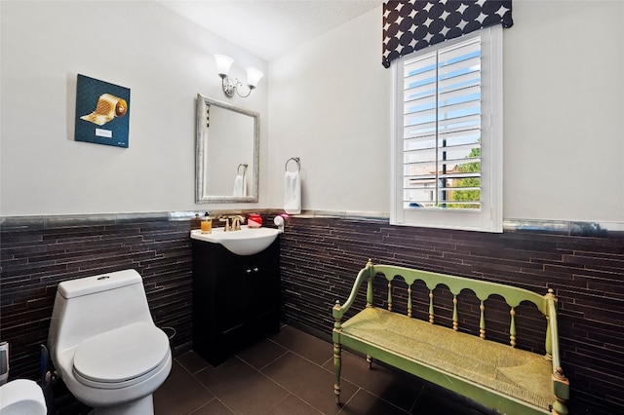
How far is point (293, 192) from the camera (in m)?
2.426
